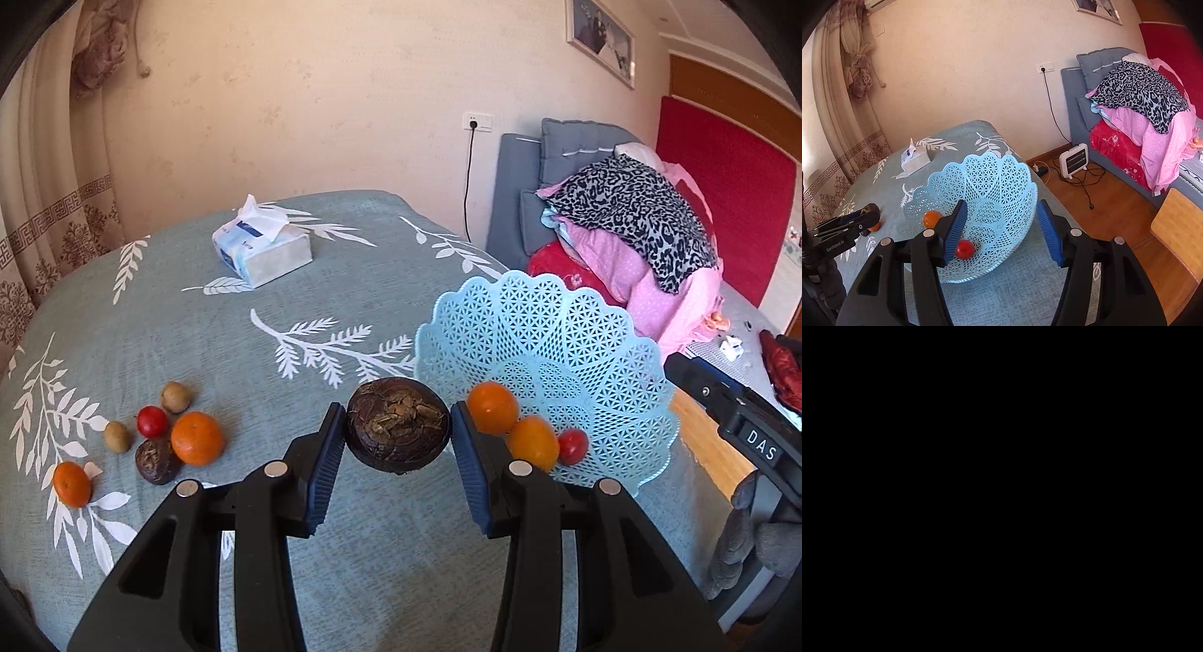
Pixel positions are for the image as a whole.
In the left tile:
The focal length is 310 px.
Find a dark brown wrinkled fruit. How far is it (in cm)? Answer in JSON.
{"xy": [398, 431], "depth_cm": 10.4}
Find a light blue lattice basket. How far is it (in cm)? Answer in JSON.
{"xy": [575, 351], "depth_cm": 25.8}
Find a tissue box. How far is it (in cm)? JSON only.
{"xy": [263, 248], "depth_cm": 32.2}
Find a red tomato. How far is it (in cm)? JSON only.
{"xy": [572, 445], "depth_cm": 18.0}
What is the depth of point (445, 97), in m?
1.041
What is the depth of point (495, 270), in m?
0.377
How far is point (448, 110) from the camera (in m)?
1.090
